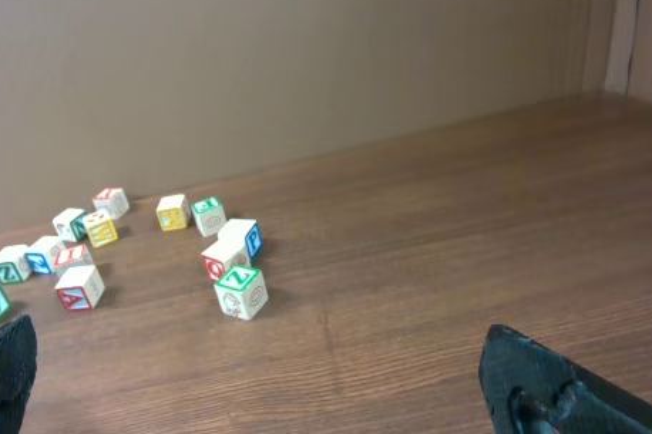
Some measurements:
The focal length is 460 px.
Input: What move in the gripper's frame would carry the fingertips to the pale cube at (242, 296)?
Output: left: 1.4 centimetres; down: 17.0 centimetres; forward: 22.5 centimetres
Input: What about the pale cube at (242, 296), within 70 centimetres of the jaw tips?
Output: yes
